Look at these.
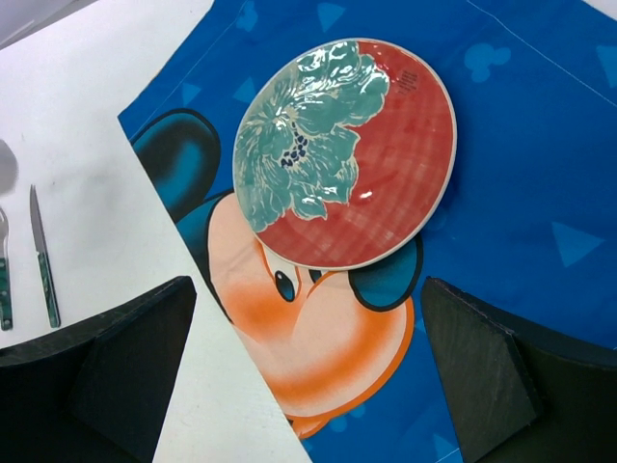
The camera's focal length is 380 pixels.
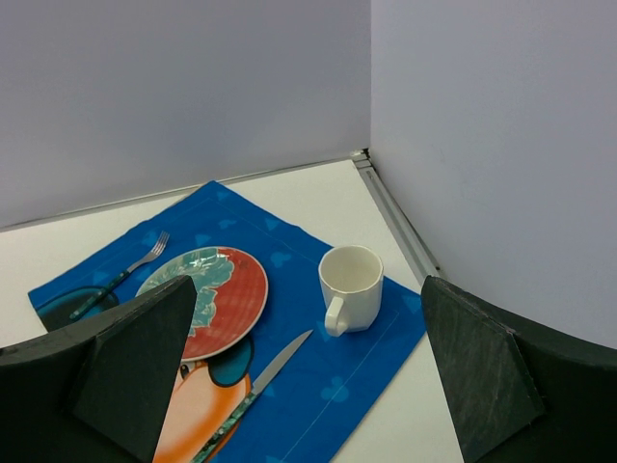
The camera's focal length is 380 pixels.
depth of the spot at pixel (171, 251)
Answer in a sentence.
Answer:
That's 0.708 m.
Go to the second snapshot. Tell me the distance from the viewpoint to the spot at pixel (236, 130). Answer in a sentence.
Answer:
It's about 0.814 m away.
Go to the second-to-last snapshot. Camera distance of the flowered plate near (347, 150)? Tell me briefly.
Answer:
Looks like 0.355 m.
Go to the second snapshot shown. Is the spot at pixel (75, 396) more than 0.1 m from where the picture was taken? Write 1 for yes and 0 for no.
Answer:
0
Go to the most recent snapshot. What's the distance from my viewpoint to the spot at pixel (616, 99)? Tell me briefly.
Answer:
Somewhere near 0.287 m.
